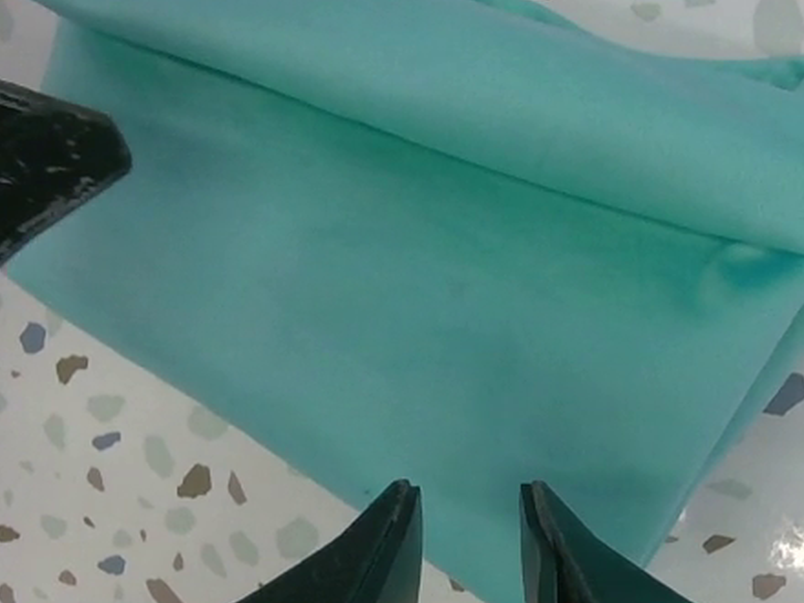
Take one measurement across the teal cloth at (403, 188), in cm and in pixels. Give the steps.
Actual size: about 15.6 cm
Endpoints: (242, 428), (529, 3)
Size in pixels = sqrt((529 - 242)^2 + (428 - 3)^2) = 513 px
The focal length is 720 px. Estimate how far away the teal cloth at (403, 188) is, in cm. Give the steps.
Depth = focal length * actual size / size in pixels = 720 * 15.6 / 513 = 21.9 cm
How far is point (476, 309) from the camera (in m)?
0.197
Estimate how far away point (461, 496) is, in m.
0.198
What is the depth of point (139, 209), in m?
0.221
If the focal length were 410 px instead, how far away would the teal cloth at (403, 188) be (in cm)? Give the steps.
Depth = focal length * actual size / size in pixels = 410 * 15.6 / 513 = 12.5 cm
